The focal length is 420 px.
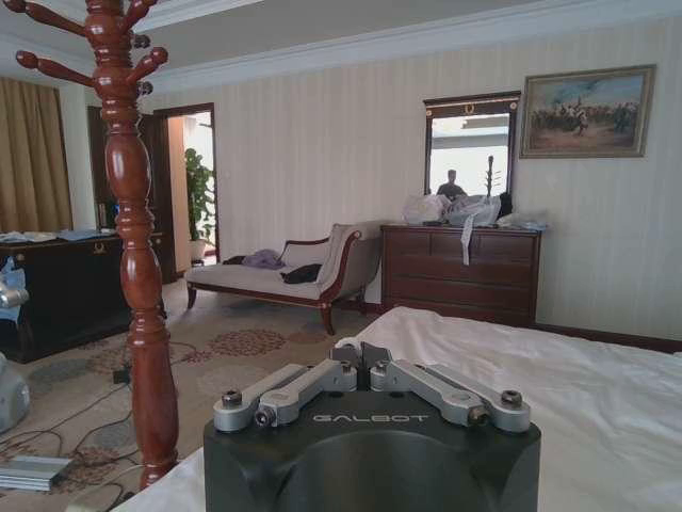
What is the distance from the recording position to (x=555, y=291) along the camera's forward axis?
10.893 feet

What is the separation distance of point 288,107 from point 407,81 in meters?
1.233

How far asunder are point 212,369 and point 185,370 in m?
0.169

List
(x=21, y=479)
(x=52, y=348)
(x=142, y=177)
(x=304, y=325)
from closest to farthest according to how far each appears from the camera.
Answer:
1. (x=142, y=177)
2. (x=21, y=479)
3. (x=52, y=348)
4. (x=304, y=325)

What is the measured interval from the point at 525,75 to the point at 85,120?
4450 millimetres

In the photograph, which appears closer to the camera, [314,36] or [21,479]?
[21,479]

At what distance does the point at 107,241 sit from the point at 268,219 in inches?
64.51

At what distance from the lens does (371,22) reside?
11.256 ft

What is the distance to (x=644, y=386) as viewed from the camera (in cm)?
116.5

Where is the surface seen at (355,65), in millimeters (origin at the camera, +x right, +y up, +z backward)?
(181, 1760, -3804)

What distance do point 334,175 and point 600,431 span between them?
3391mm

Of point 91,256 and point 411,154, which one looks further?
point 411,154

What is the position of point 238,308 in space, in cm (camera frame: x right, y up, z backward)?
(-96.0, -50.0, -412.2)

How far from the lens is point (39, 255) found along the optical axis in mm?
2764

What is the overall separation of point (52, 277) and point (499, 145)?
345.5 cm

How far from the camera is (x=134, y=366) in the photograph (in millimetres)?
920

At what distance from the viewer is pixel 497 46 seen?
10.705 feet

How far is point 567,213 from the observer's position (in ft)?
10.529

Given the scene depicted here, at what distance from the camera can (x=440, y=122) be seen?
11.436 feet

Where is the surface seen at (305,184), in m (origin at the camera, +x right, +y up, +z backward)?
(-0.305, 0.746, -4.211)

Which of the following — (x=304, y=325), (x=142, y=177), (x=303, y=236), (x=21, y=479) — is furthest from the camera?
(x=303, y=236)

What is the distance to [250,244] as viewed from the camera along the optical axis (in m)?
4.616

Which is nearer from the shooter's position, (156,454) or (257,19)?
(156,454)
